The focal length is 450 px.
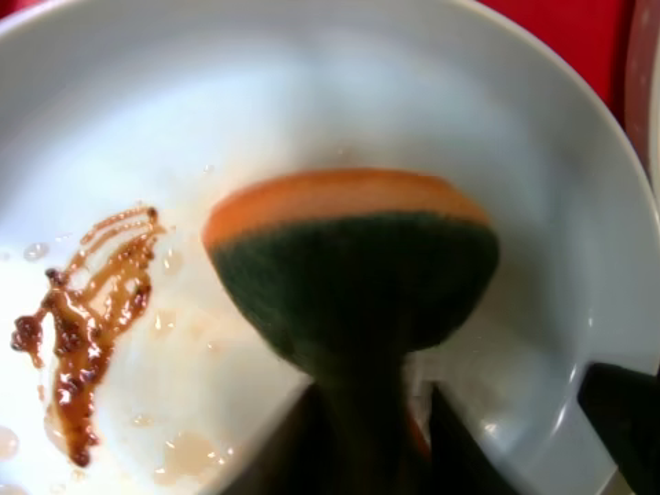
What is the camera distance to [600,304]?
116 millimetres

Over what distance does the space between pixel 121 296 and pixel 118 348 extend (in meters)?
0.01

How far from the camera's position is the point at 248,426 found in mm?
120

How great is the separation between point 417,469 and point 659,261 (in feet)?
0.25

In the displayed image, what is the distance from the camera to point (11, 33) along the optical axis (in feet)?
0.24

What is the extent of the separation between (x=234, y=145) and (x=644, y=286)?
10.6 centimetres

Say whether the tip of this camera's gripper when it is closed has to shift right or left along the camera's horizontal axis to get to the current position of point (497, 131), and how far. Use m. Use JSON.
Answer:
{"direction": "right", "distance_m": 0.030}

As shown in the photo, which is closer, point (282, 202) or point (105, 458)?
point (282, 202)

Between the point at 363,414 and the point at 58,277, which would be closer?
the point at 363,414

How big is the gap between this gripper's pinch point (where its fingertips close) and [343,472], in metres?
0.02

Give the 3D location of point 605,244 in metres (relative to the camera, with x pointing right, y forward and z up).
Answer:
(0.070, 0.106, 0.001)

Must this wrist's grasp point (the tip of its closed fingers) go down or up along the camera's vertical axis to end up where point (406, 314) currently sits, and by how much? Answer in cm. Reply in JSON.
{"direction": "up", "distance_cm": 2.1}

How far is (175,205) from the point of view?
0.327 ft

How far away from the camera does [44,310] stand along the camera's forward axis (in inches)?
4.05

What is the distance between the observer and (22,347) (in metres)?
0.10

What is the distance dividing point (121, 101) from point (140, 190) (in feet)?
0.06

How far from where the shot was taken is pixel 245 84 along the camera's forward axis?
0.304 feet

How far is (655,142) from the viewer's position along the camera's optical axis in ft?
0.33

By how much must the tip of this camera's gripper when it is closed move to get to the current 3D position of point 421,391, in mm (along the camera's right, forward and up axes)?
(18, 31, -7)

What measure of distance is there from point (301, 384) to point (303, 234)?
51 mm

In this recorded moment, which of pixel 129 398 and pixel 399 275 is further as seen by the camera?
pixel 129 398

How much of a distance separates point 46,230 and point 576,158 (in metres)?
0.12

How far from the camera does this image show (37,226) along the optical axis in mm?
98

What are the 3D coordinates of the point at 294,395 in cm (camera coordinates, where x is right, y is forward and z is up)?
(-0.9, 11.9, -3.9)

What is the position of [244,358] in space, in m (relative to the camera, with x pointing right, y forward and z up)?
(-0.021, 0.114, -0.028)
